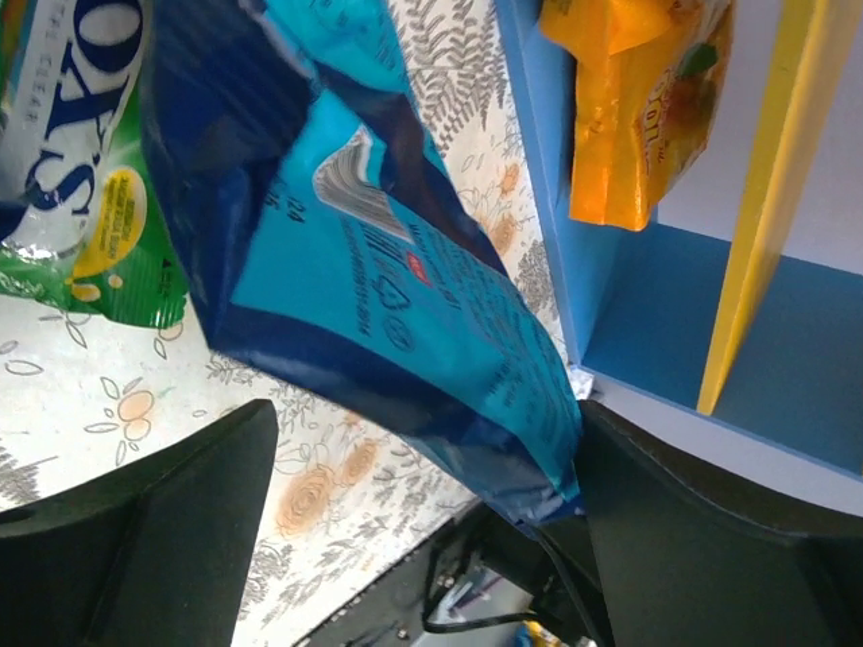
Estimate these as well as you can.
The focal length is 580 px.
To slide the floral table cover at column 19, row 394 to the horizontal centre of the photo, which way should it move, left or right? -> right
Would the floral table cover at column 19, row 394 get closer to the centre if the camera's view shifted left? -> yes
